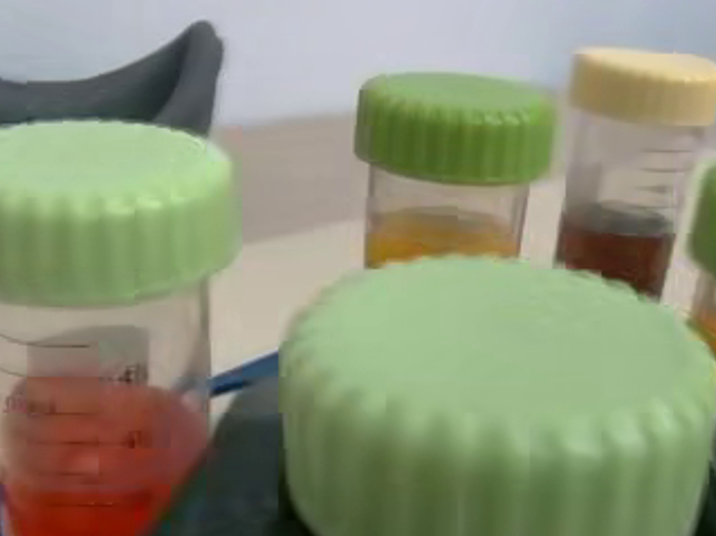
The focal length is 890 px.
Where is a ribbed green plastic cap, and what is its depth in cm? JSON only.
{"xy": [503, 418], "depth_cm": 5.9}
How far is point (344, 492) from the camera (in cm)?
6.2
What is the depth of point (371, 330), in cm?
7.0
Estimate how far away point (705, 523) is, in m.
0.070
